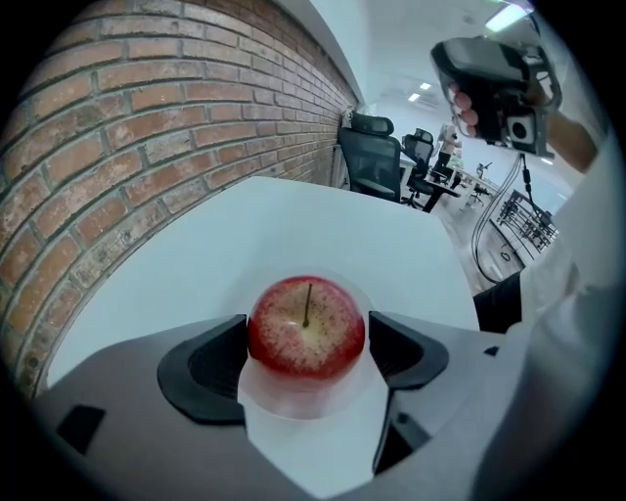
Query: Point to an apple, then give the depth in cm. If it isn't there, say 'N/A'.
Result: column 307, row 328, 6.2 centimetres
